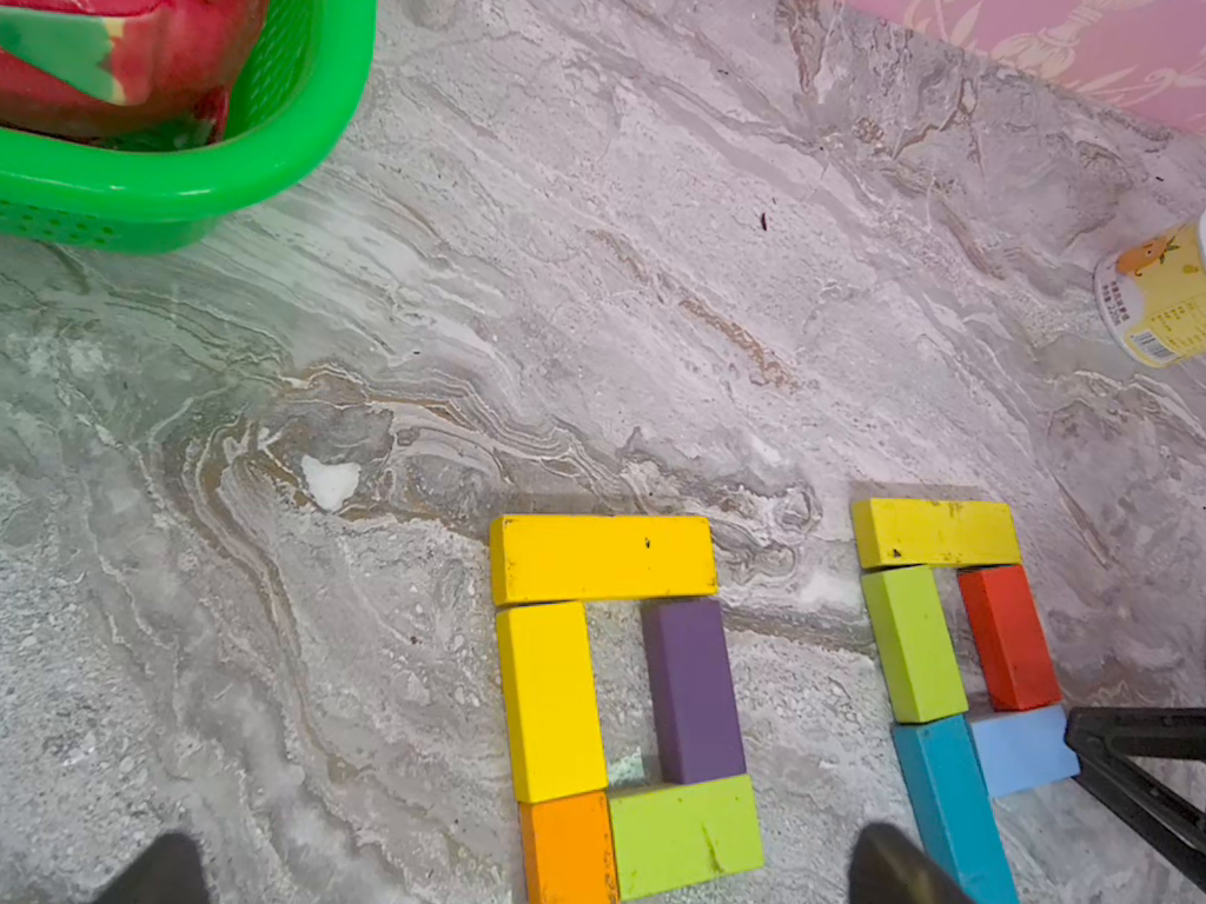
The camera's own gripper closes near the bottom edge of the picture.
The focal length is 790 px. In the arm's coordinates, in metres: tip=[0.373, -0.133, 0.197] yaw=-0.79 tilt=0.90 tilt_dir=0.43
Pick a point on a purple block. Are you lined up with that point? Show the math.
Purple block: at (683, 626)
Where the gripper would land if lowered vertically: (303, 787)
Offset right in the picture ≈ 0.136 m
Offset up in the picture ≈ 0.051 m
Picture right, in the arm's axes = (cos(yaw), sin(yaw)) = (cos(-0.79), sin(-0.79)) = (0.704, -0.710)
Picture up, in the arm's axes = (-sin(yaw), cos(yaw)) = (0.710, 0.704)
Move = offset right × picture right + offset up × picture up = 0.136 × (0.704, -0.710) + 0.051 × (0.710, 0.704) = (0.132, -0.061) m
New position = tip + move = (0.373, -0.133) + (0.132, -0.061) = (0.505, -0.194) m
Distance to move = √(0.132² + (-0.061)²) = 0.145 m
Lined up (within 0.02 m)? 0.145 ≥ 0.02, so no
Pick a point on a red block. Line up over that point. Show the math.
Red block: at (998, 592)
Where the gripper would land if lowered vertically: (303, 787)
Offset right in the picture ≈ 0.310 m
Offset up in the picture ≈ 0.073 m
Picture right, in the arm's axes = (cos(yaw), sin(yaw)) = (cos(-0.79), sin(-0.79)) = (0.704, -0.710)
Picture up, in the arm's axes = (-sin(yaw), cos(yaw)) = (0.710, 0.704)
Move = offset right × picture right + offset up × picture up = 0.310 × (0.704, -0.710) + 0.073 × (0.710, 0.704) = (0.270, -0.169) m
New position = tip + move = (0.373, -0.133) + (0.270, -0.169) = (0.643, -0.302) m
Distance to move = √(0.270² + (-0.169)²) = 0.319 m
Lined up before the move (within 0.02 m)? 0.319 ≥ 0.02, so no
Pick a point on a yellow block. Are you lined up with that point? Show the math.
Yellow block: at (557, 558)
Where the gripper would land if lowered vertically: (303, 787)
Offset right in the picture ≈ 0.082 m
Offset up in the picture ≈ 0.072 m
Picture right, in the arm's axes = (cos(yaw), sin(yaw)) = (cos(-0.79), sin(-0.79)) = (0.704, -0.710)
Picture up, in the arm's axes = (-sin(yaw), cos(yaw)) = (0.710, 0.704)
Move = offset right × picture right + offset up × picture up = 0.082 × (0.704, -0.710) + 0.072 × (0.710, 0.704) = (0.109, -0.008) m
New position = tip + move = (0.373, -0.133) + (0.109, -0.008) = (0.482, -0.141) m
Distance to move = √(0.109² + (-0.008)²) = 0.109 m
Lined up (within 0.02 m)? 0.109 ≥ 0.02, so no
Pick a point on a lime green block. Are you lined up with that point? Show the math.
Lime green block: at (683, 828)
Where the gripper would land if lowered vertically: (303, 787)
Offset right in the picture ≈ 0.130 m
Offset up in the picture ≈ -0.015 m
Picture right, in the arm's axes = (cos(yaw), sin(yaw)) = (cos(-0.79), sin(-0.79)) = (0.704, -0.710)
Picture up, in the arm's axes = (-sin(yaw), cos(yaw)) = (0.710, 0.704)
Move = offset right × picture right + offset up × picture up = 0.130 × (0.704, -0.710) + (-0.015) × (0.710, 0.704) = (0.081, -0.103) m
New position = tip + move = (0.373, -0.133) + (0.081, -0.103) = (0.454, -0.236) m
Distance to move = √(0.081² + (-0.103)²) = 0.131 m
Lined up (within 0.02 m)? 0.131 ≥ 0.02, so no
